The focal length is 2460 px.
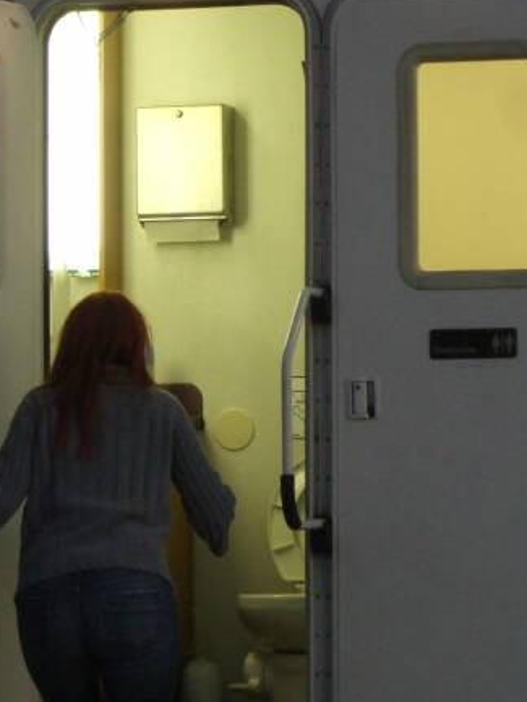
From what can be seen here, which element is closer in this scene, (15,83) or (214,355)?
(15,83)

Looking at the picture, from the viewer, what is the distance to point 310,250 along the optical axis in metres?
5.96

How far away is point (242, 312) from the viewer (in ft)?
27.3

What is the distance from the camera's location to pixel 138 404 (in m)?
5.81

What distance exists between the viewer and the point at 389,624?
5858mm

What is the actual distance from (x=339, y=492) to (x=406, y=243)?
615 millimetres

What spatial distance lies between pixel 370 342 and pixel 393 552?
1.65 ft

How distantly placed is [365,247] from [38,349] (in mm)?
955

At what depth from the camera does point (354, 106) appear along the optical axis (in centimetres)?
593

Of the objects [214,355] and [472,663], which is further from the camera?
[214,355]

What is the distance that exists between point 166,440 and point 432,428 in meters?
0.64

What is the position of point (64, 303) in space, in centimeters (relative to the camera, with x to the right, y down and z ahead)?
(-65, -15, 799)

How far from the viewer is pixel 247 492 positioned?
8.27 metres

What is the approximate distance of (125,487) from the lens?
574 cm

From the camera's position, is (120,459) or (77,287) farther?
(77,287)

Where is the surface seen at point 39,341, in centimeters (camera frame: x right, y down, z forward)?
(-58, -3, 632)

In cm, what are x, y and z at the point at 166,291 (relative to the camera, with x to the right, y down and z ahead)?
(-33, -20, 836)

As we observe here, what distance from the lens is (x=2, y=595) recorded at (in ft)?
20.3

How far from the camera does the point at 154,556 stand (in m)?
5.70

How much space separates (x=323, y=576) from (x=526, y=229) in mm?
962

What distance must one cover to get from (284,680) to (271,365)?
130 centimetres
